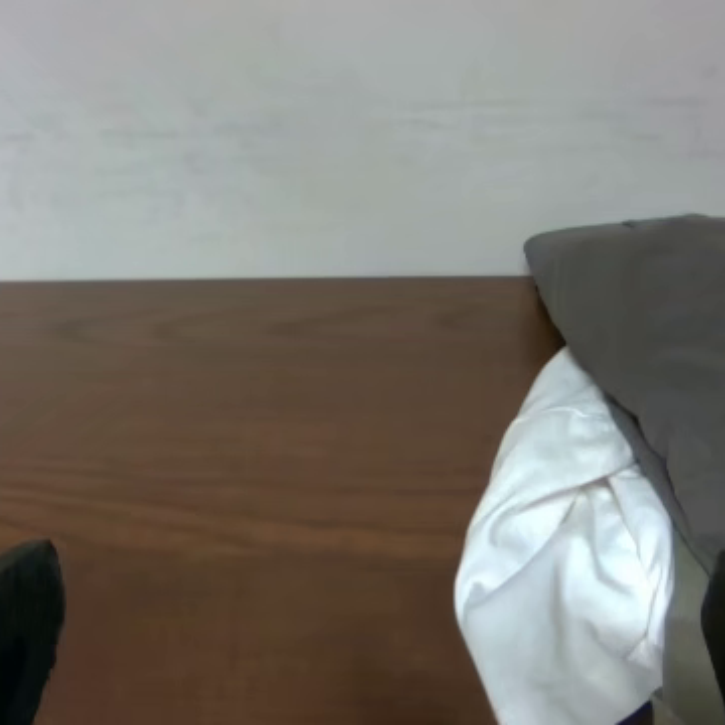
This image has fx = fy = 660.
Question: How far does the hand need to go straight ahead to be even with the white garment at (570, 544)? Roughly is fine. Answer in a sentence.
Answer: The remaining forward travel before the fingers are even with the white garment at (570, 544) is 16 cm.

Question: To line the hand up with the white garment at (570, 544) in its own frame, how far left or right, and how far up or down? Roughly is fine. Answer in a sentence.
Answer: Aligning the claw with the white garment at (570, 544) in the gripper's frame takes 8 cm right and 13 cm down.

